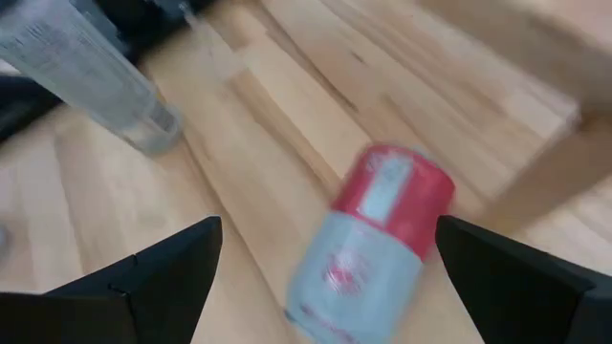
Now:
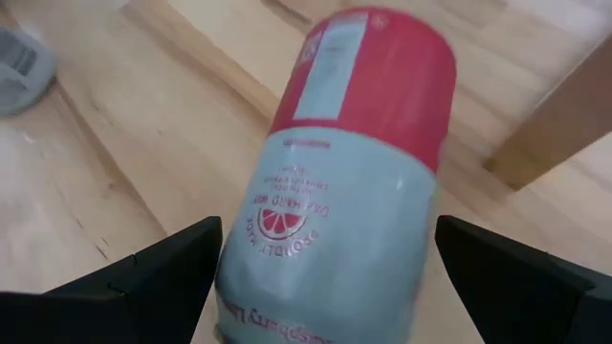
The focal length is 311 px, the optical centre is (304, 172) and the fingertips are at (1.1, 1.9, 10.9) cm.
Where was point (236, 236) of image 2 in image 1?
[309, 270]
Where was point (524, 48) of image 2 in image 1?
[509, 148]
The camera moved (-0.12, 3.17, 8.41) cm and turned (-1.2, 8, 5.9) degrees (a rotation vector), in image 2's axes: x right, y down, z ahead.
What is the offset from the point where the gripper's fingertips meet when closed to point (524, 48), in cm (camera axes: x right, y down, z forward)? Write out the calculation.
In image 1: (509, 148)
Lens distortion: small
Corrected for the turn = (509, 148) rotated by (1.2, -8, -5.9) degrees = (449, 126)
Disparity in y = 126 − 48 = 78 px
Pixels from centre = 126 − 172 = -46 px
Depth = (focal length × move down − pixels from centre × move ahead) / disparity = (311 × 3.17 − (-46) × 8.41) / 78 = (985.87 − (-386.86)) / 78 = 1372.73 / 78 = 17.6 cm
Right of the camera ≈ 12.6 cm
Down from the camera ≈ -7.2 cm
From the fingertips = (right, down, depth) − fingertips = (12.6, -7.2, 17.6) − (1.1, 1.9, 10.9) = (11.5, -9.1, 6.7) cm
Between the fingers? no
